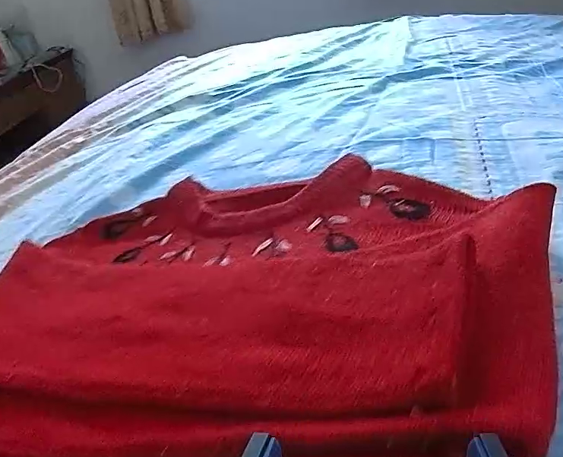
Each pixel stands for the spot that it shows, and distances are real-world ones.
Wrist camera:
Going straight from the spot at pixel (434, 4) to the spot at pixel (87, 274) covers 1.95 m.
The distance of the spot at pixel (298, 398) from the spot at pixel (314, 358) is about 0.02 m.
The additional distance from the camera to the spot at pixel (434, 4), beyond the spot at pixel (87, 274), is 1.47 m.
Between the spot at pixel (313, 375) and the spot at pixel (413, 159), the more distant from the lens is the spot at pixel (413, 159).
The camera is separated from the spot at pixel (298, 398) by 0.17 m.
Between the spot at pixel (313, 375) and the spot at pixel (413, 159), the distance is 0.23 m.
